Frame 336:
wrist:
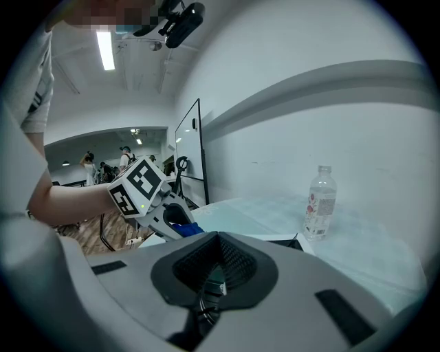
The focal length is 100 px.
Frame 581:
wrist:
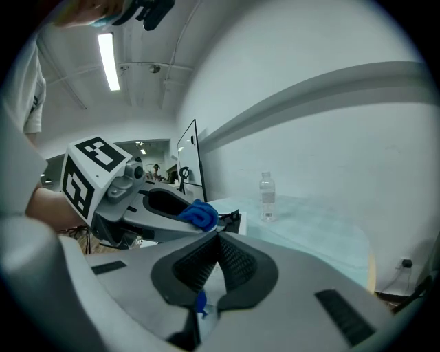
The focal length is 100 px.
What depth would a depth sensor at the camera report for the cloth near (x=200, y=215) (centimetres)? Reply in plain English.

The distance from the camera to the cloth near (x=200, y=215) is 12.7 cm.

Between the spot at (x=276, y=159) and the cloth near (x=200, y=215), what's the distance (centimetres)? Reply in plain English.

The Euclidean distance from the spot at (x=276, y=159) to the cloth near (x=200, y=215) measures 83.8 cm.

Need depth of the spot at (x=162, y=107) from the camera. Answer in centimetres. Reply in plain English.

Seen from the camera, the spot at (x=162, y=107) lies at a depth of 259.2 cm.

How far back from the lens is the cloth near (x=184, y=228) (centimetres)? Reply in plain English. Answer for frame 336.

The cloth near (x=184, y=228) appears at a camera distance of 21.0 cm.

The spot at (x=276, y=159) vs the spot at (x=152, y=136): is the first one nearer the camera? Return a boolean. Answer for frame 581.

True

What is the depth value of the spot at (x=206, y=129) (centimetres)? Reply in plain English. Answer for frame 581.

The spot at (x=206, y=129) has a depth from the camera of 136.9 cm.

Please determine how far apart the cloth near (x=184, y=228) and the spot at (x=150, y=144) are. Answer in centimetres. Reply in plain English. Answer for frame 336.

distance from the cloth near (x=184, y=228) to the spot at (x=150, y=144) is roughly 520.2 cm

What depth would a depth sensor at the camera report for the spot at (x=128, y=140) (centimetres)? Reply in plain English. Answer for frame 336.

The distance from the camera to the spot at (x=128, y=140) is 354.2 cm.

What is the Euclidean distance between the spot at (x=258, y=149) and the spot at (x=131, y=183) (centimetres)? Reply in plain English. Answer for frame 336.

Taking depth into account, the spot at (x=258, y=149) and the spot at (x=131, y=183) are 89.9 cm apart.

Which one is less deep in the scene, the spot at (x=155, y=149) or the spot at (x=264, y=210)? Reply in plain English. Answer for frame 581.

Of the spot at (x=264, y=210) and the spot at (x=155, y=149), the one nearer the lens is the spot at (x=264, y=210).

